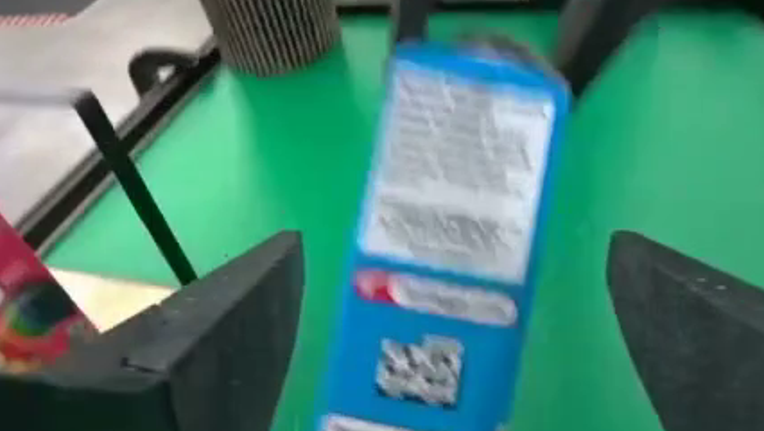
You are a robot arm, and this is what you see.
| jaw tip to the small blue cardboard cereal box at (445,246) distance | 0.02 m |
